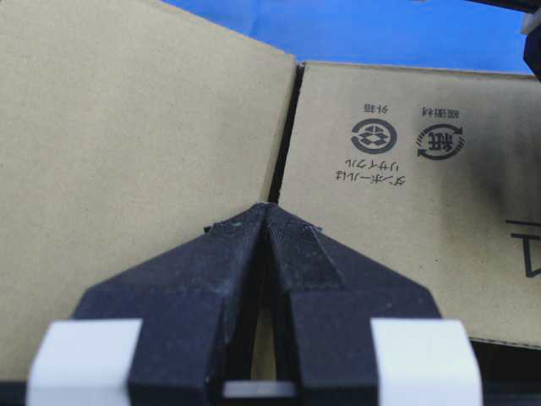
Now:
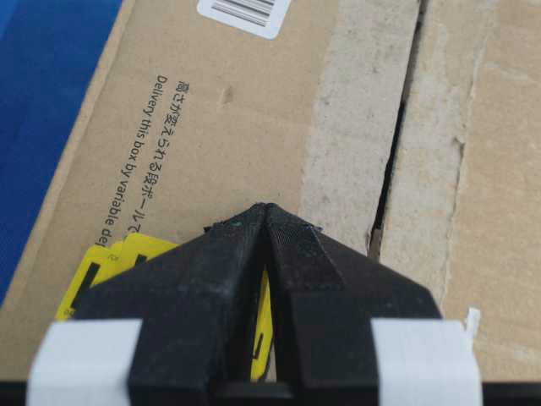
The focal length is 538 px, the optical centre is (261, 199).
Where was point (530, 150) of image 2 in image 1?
out of view
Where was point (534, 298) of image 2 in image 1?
out of view
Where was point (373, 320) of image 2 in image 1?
on the gripper
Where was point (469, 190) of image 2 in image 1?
out of view
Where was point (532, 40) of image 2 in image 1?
out of view
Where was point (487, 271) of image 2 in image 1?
out of view
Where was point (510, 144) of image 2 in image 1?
out of view
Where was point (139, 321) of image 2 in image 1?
on the gripper
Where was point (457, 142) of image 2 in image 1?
out of view
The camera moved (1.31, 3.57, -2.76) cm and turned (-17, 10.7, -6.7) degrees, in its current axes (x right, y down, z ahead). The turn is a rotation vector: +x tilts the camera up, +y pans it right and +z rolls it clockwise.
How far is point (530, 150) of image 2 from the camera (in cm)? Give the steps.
Match in image 1: out of view, so can't triangulate
Depth by eye ~ 21.2 cm
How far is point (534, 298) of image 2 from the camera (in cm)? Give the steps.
Match in image 1: out of view, so can't triangulate
Depth by eye ~ 19.4 cm
